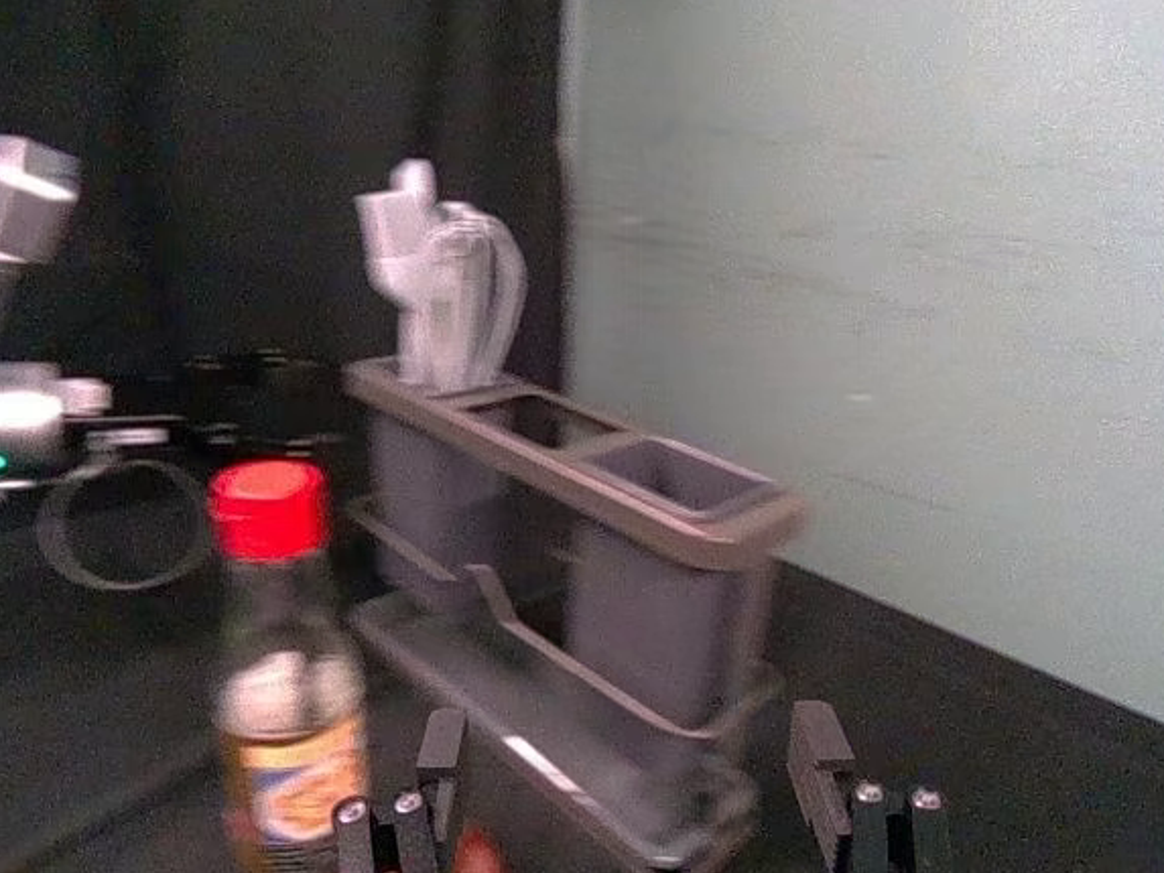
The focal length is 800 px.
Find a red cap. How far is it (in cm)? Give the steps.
Location: (263, 504)
Edge pixels: (268, 461), (268, 561)
Size in pixels = 561 - 461 = 100 px
True size: about 3.3 cm
Depth = focal length * true size / size in pixels = 800 * 3.3 / 100 = 26.4 cm
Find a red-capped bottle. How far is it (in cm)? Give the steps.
Location: (289, 693)
Edge pixels: (220, 683), (362, 675)
Size in pixels = sqrt((362 - 220)^2 + (683 - 675)^2) = 142 px
True size: about 4.6 cm
Depth = focal length * true size / size in pixels = 800 * 4.6 / 142 = 25.9 cm
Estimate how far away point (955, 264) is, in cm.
73.7
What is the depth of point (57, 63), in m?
0.710
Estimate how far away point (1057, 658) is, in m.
0.757
